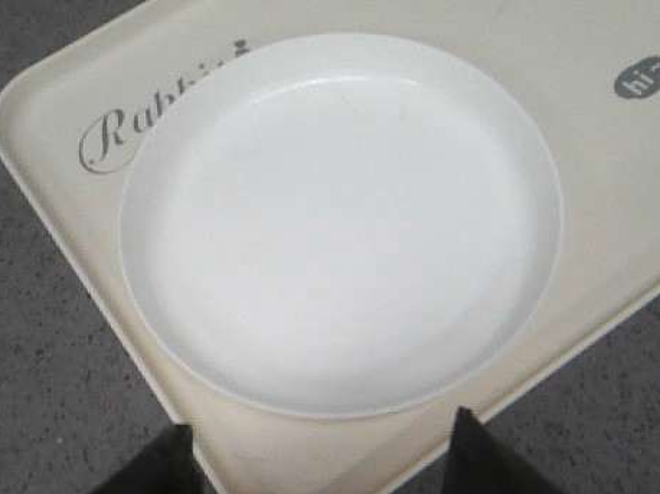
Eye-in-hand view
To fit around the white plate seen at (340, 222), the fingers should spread 18.4 centimeters.
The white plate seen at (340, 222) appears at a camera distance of 31.2 centimeters.
